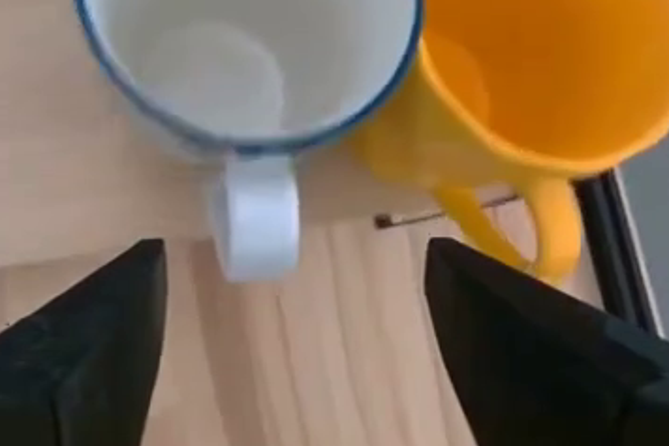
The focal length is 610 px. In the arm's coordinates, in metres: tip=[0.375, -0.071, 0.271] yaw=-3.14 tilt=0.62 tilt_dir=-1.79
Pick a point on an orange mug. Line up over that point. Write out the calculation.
Orange mug: at (551, 23)
Going straight down, the gripper lands at: (262, 272)
Error right in the image ≈ 0.109 m
Error up in the image ≈ 0.089 m
Image right, in the arm's axes = (cos(yaw), sin(yaw)) = (cos(-3.14), sin(-3.14)) = (-1.000, -0.002)
Image up, in the arm's axes = (-sin(yaw), cos(yaw)) = (0.002, -1.000)
Move = error right × image right + error up × image up = 0.109 × (-1.000, -0.002) + 0.089 × (0.002, -1.000) = (-0.109, -0.089) m
Goal = tip + move = (0.375, -0.071) + (-0.109, -0.089) = (0.266, -0.160) m
Distance to move = √((-0.109)² + (-0.089)²) = 0.141 m
Lined up before the move (within 0.02 m)? 0.141 ≥ 0.02, so no
